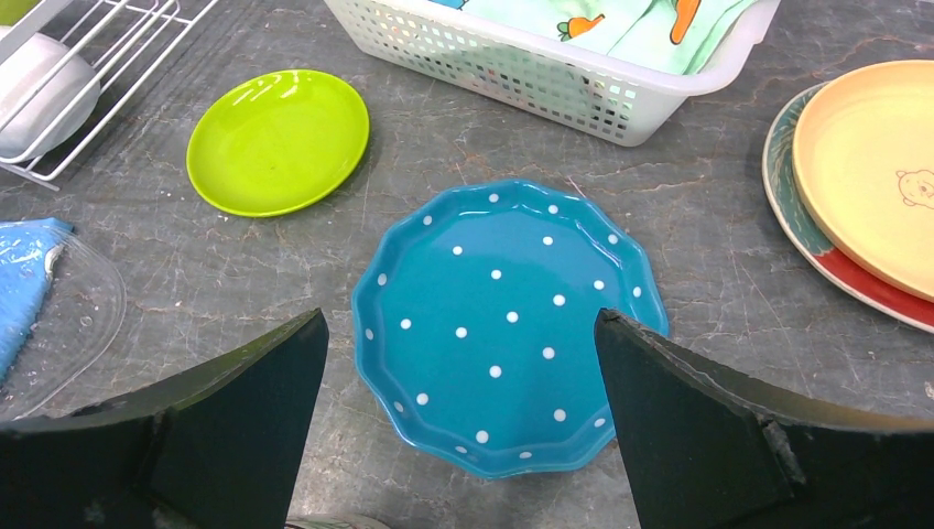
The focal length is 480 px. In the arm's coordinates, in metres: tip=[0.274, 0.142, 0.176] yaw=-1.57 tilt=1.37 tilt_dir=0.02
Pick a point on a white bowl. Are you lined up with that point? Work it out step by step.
White bowl: at (30, 63)
Going straight down, the gripper lands at: (479, 413)
Error right in the picture ≈ -0.340 m
Error up in the picture ≈ 0.251 m
Picture right, in the arm's axes = (cos(yaw), sin(yaw)) = (cos(-1.57), sin(-1.57)) = (0.001, -1.000)
Picture up, in the arm's axes = (-sin(yaw), cos(yaw)) = (1.000, 0.001)
Move = error right · picture right + error up · picture up = -0.340 · (0.001, -1.000) + 0.251 · (1.000, 0.001) = (0.251, 0.340) m
Target = tip + move = (0.274, 0.142) + (0.251, 0.340) = (0.525, 0.482) m
Length of the move = √(0.251² + 0.340²) = 0.423 m
Lined up (within 0.02 m)? 0.423 ≥ 0.02, so no
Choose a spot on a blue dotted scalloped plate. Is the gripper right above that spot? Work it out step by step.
Blue dotted scalloped plate: at (497, 270)
Going straight down, the gripper lands at: (479, 413)
Error right in the picture ≈ 0.014 m
Error up in the picture ≈ 0.096 m
Picture right, in the arm's axes = (cos(yaw), sin(yaw)) = (cos(-1.57), sin(-1.57)) = (0.001, -1.000)
Picture up, in the arm's axes = (-sin(yaw), cos(yaw)) = (1.000, 0.001)
Move = error right · picture right + error up · picture up = 0.014 · (0.001, -1.000) + 0.096 · (1.000, 0.001) = (0.096, -0.014) m
Target = tip + move = (0.274, 0.142) + (0.096, -0.014) = (0.370, 0.128) m
Length of the move = √(0.096² + (-0.014)²) = 0.097 m
Lined up (within 0.02 m)? 0.097 ≥ 0.02, so no
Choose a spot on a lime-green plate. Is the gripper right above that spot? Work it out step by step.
Lime-green plate: at (277, 146)
Going straight down, the gripper lands at: (479, 413)
Error right in the picture ≈ -0.168 m
Error up in the picture ≈ 0.219 m
Picture right, in the arm's axes = (cos(yaw), sin(yaw)) = (cos(-1.57), sin(-1.57)) = (0.001, -1.000)
Picture up, in the arm's axes = (-sin(yaw), cos(yaw)) = (1.000, 0.001)
Move = error right · picture right + error up · picture up = -0.168 · (0.001, -1.000) + 0.219 · (1.000, 0.001) = (0.219, 0.168) m
Target = tip + move = (0.274, 0.142) + (0.219, 0.168) = (0.493, 0.310) m
Length of the move = √(0.219² + 0.168²) = 0.276 m
Lined up (within 0.02 m)? 0.276 ≥ 0.02, so no
